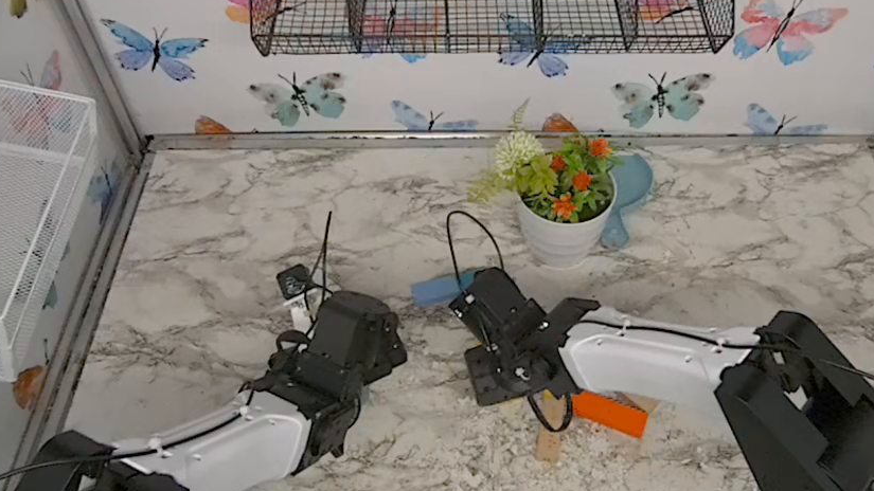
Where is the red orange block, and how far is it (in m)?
(632, 421), 0.938 m
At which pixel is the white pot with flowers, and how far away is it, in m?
(567, 188), 0.993 m
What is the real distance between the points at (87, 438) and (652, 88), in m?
0.942
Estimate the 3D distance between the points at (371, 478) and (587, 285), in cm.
37.6
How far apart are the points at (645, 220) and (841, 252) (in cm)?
27.1
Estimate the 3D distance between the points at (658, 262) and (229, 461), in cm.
69.6
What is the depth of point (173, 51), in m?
1.149
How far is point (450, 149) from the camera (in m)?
1.249
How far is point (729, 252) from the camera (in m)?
1.108
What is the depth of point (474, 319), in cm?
78.8
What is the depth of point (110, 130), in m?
1.205
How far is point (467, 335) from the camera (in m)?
1.019
